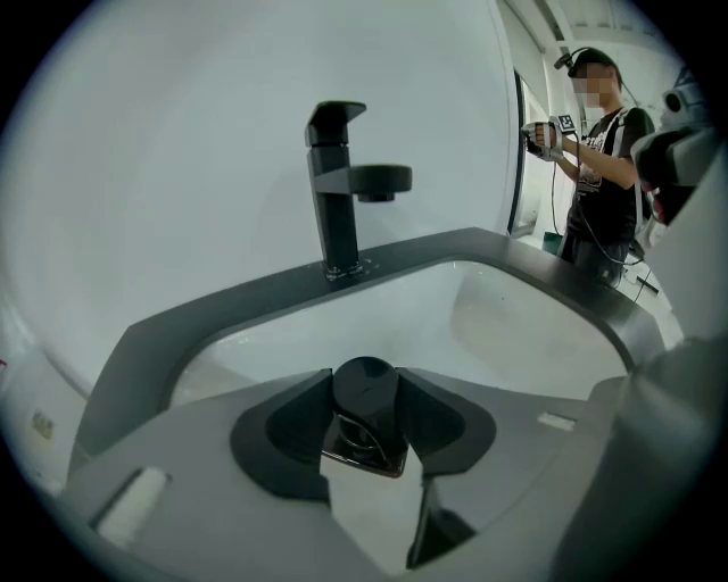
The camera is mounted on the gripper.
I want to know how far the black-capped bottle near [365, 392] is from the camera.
8.6 cm.
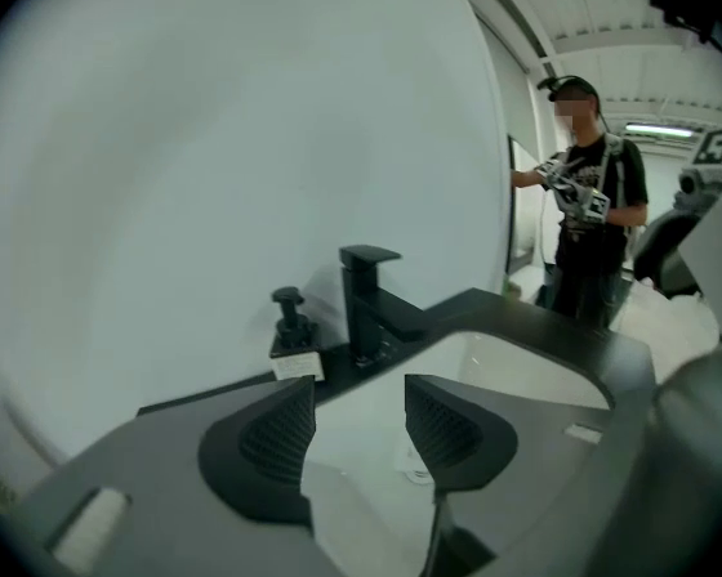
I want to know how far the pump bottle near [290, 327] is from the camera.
24.2 cm.
